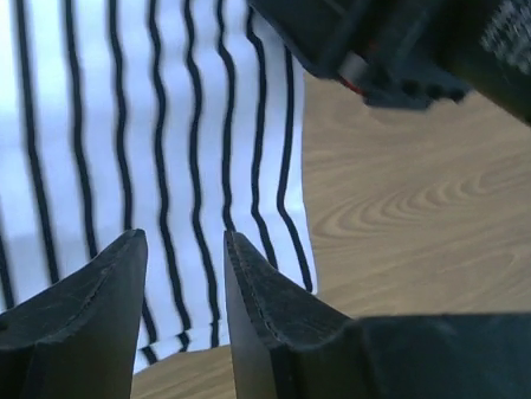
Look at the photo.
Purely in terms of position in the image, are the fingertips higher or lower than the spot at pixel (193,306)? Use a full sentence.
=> In the image, the fingertips appear higher than the spot at pixel (193,306).
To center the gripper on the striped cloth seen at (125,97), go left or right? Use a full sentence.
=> Relative to the end effector, the striped cloth seen at (125,97) falls on the left.
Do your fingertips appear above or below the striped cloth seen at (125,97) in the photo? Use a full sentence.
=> The fingertips appear below the striped cloth seen at (125,97) in the photo.
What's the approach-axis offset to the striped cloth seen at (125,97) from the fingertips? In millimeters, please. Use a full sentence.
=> The forward offset of the striped cloth seen at (125,97) from the gripper's fingertips along the gripper's pointing direction is 90 millimeters.
